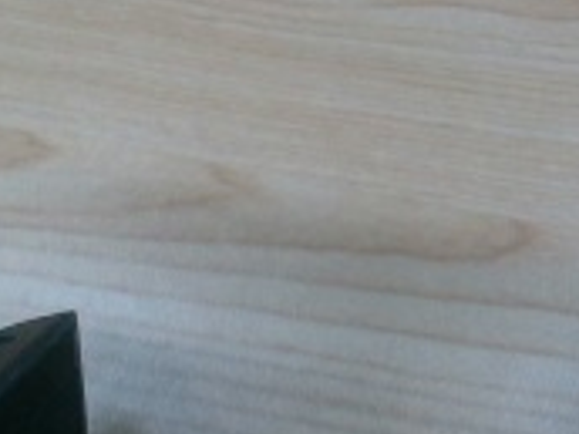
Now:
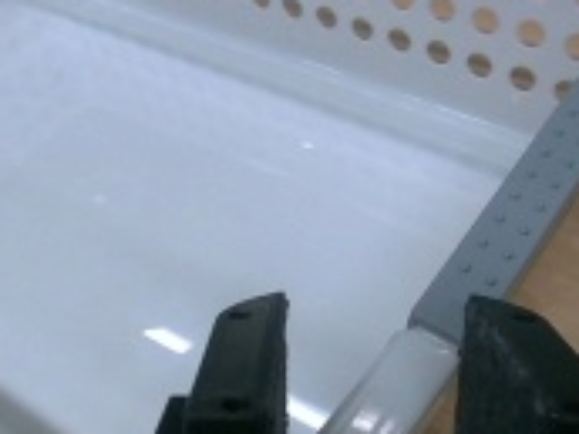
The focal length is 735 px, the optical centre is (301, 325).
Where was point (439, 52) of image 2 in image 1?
out of view
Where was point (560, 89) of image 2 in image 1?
out of view
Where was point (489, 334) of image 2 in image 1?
on the gripper
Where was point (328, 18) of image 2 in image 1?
out of view
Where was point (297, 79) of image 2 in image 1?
out of view
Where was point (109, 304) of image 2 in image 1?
out of view
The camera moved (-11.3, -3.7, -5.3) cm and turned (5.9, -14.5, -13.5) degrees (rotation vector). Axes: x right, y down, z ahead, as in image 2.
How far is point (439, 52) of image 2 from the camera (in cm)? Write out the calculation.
Same point in image 1: out of view, so can't triangulate
Depth by eye ≈ 24.6 cm
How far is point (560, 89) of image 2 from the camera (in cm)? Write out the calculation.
Same point in image 1: out of view, so can't triangulate
Depth by eye ≈ 22.9 cm
